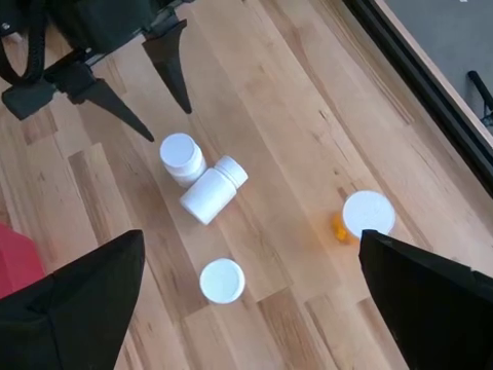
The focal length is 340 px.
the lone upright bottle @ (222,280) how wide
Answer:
1.5 inches
